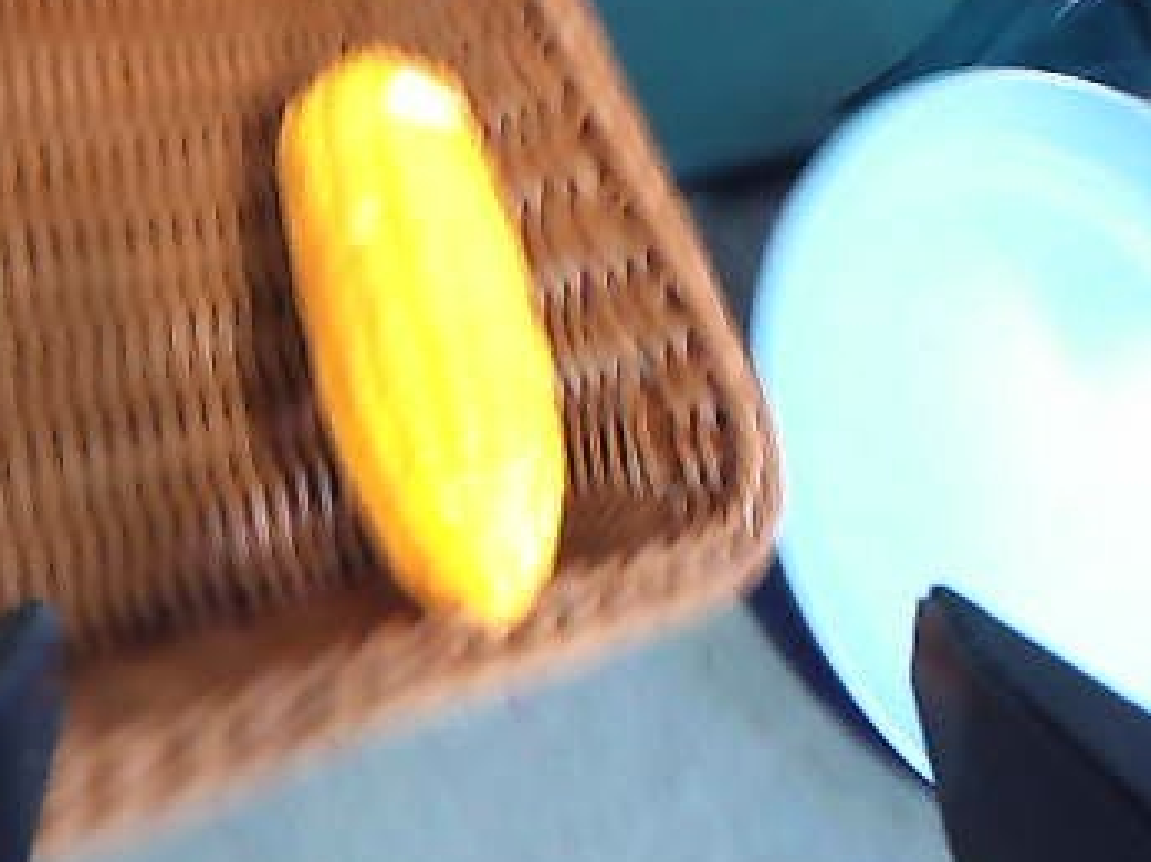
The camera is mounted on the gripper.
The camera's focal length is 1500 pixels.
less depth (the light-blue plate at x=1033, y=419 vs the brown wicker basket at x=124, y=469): brown wicker basket
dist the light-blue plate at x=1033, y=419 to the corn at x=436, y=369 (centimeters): 23.2
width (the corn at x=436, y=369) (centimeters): 4.3
